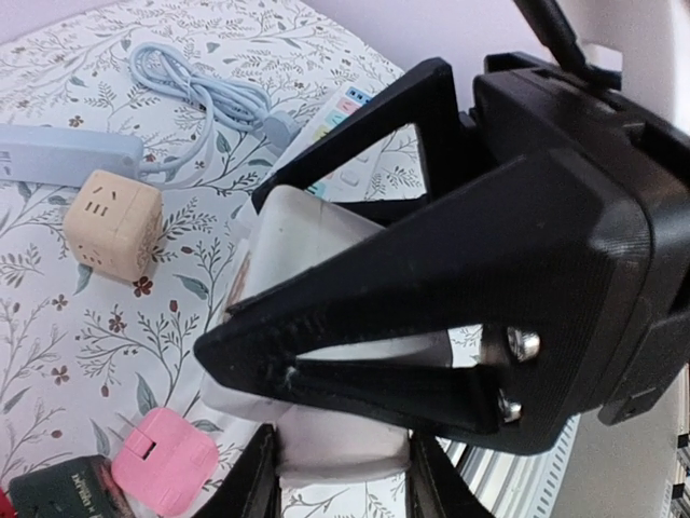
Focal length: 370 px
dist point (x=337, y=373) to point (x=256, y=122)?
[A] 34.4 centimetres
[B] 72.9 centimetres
[A]
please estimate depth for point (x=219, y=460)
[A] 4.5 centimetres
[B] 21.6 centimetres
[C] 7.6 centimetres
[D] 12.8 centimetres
[B]
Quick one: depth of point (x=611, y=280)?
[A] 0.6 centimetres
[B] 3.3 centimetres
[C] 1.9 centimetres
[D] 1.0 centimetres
[B]
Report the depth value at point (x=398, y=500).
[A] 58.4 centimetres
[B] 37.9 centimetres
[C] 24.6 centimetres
[C]
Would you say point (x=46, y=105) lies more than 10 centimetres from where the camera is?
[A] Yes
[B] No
[A]
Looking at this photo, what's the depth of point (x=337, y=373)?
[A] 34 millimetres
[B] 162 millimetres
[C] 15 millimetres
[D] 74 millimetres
[D]
